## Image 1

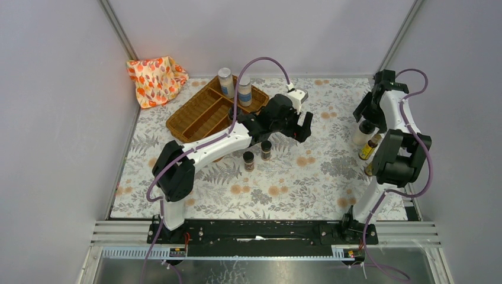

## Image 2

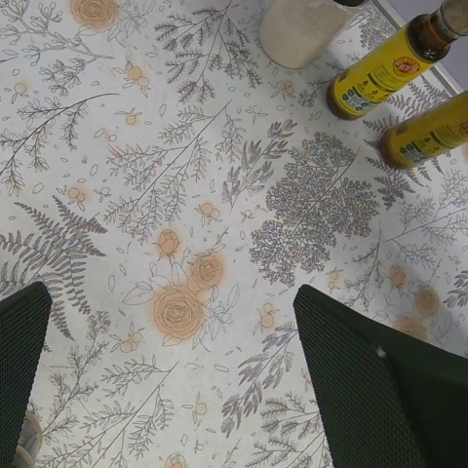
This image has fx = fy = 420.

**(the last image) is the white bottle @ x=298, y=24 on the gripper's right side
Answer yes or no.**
Yes

